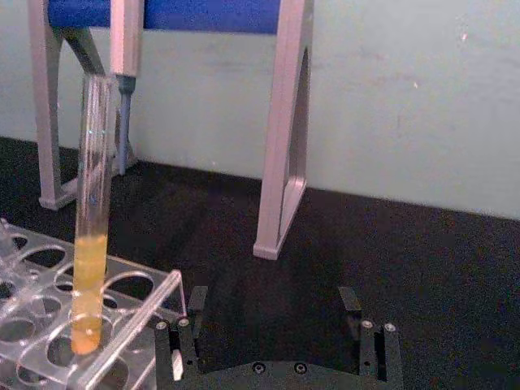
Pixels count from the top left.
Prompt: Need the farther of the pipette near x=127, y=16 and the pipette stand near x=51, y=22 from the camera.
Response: pipette stand

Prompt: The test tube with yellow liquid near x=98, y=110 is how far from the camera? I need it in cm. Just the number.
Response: 16.9

